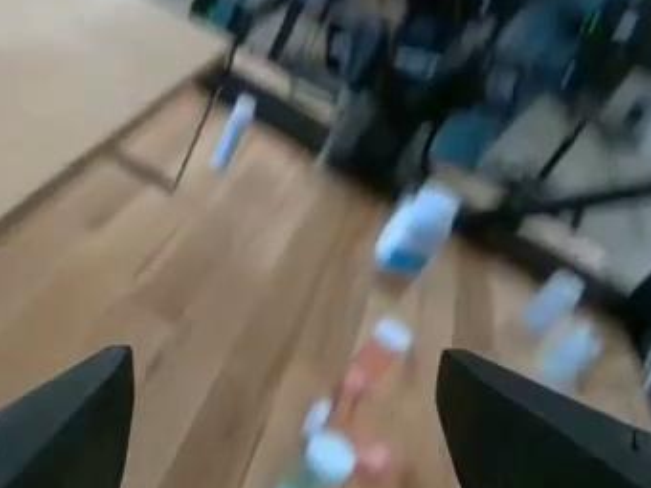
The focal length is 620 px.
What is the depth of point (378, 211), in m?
0.702
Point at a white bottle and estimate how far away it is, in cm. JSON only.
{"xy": [414, 236], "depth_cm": 59.4}
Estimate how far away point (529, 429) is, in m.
0.079
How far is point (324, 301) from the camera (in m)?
0.534
